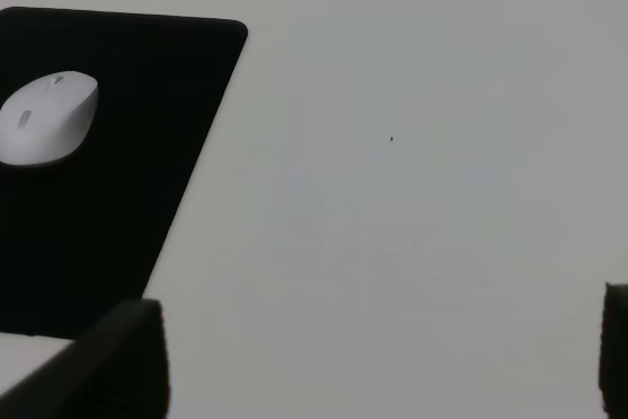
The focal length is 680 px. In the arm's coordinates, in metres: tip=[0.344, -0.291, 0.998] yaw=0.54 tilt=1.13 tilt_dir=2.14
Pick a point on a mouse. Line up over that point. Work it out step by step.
Mouse: pixel (45, 116)
Spot straight below the gripper: below the picture
Gap right in the picture ≈ -0.230 m
Gap up in the picture ≈ 0.295 m
Picture right, in the arm's axes = (cos(yaw), sin(yaw)) = (cos(0.54), sin(0.54)) = (0.858, 0.514)
Picture up, in the arm's axes = (-sin(yaw), cos(yaw)) = (-0.514, 0.858)
Move = gap right * picture right + gap up * picture up = -0.230 * (0.858, 0.514) + 0.295 * (-0.514, 0.858) = (-0.349, 0.135) m
Target = tip + move = (0.344, -0.291) + (-0.349, 0.135) = (-0.005, -0.156) m
Length of the move = sqrt((-0.349)^2 + 0.135^2) = 0.374 m
Lined up to begin with (within 0.02 m)? 0.374 >= 0.02, so no
